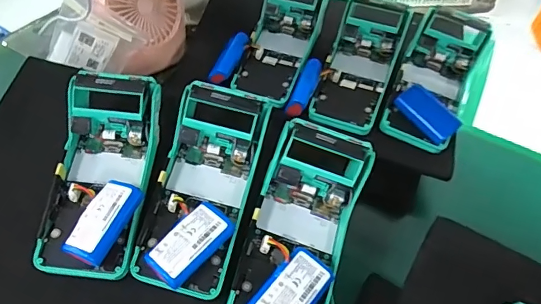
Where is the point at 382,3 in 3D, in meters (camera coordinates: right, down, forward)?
(0.132, -0.179, 0.557)

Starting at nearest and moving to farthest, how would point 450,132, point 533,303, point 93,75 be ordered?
point 533,303 → point 93,75 → point 450,132

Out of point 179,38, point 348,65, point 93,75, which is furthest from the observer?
point 179,38

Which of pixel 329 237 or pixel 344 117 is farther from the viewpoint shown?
pixel 344 117

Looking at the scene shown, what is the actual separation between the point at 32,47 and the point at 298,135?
513mm

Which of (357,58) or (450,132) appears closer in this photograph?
(450,132)

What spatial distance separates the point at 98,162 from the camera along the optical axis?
38.9cm

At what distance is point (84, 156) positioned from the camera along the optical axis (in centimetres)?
38.6

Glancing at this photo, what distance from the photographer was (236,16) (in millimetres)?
687

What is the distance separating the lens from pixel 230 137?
382 millimetres

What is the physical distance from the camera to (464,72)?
57.3 cm

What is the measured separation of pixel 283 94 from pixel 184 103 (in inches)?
7.55

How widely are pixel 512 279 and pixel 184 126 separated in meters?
0.27

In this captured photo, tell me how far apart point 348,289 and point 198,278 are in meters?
0.17

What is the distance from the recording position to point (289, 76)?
56.3cm

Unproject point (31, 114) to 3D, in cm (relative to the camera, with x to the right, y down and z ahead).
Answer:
(-24.7, -3.9, 43.5)

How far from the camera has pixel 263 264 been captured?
14.10 inches

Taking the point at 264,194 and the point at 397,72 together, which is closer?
the point at 264,194

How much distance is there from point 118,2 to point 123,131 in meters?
0.26

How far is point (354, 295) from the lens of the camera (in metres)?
0.44

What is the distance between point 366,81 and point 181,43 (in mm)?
270

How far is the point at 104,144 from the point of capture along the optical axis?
0.40 metres

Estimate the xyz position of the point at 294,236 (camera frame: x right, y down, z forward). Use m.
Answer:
(0.019, 0.071, 0.381)
